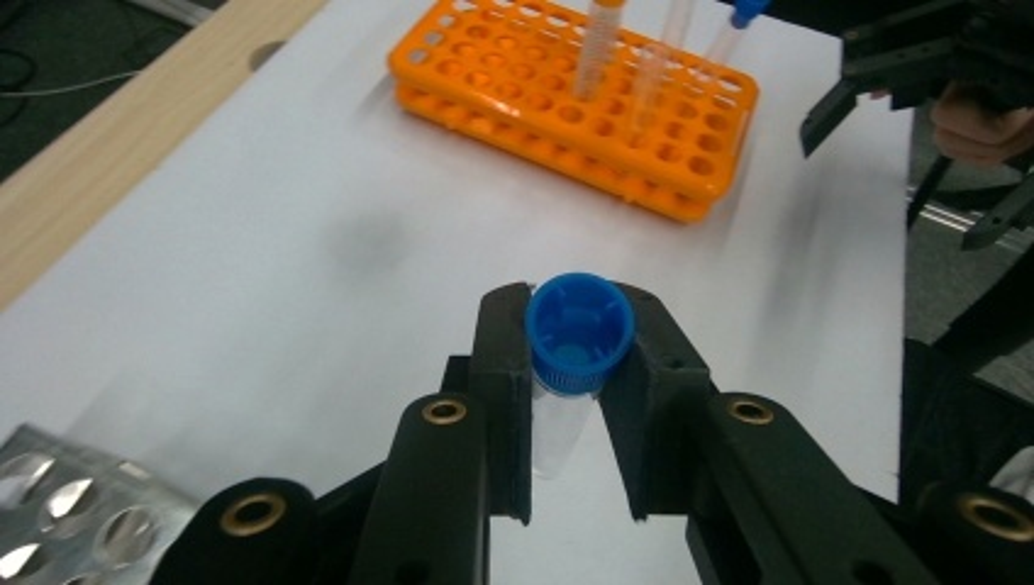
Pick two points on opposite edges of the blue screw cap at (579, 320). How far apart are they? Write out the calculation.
Actual span ≈ 2.1 cm
Edge pixels: (579, 274), (579, 393)
Span in pixels = 393 − 274 = 119 px
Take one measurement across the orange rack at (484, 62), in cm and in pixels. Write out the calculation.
Actual span ≈ 23.9 cm
Edge pixels: (409, 32), (738, 157)
Span in pixels = √((738 − 409)² + (157 − 32)²) = 352 px
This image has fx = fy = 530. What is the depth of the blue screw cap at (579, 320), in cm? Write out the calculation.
Distance from the camera = focal length × actual span / span in pixels = 530 × 2.1 / 119 = 9.4 cm
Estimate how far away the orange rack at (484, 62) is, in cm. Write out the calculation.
Distance from the camera = focal length × actual span / span in pixels = 530 × 23.9 / 352 = 36.0 cm
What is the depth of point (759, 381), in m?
0.32
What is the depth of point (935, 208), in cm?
126.2
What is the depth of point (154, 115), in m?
0.40
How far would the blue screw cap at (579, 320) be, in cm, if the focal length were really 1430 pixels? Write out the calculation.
Distance from the camera = focal length × actual span / span in pixels = 1430 × 2.1 / 119 = 25.2 cm
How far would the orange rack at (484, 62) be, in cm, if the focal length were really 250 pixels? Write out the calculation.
Distance from the camera = focal length × actual span / span in pixels = 250 × 23.9 / 352 = 17.0 cm
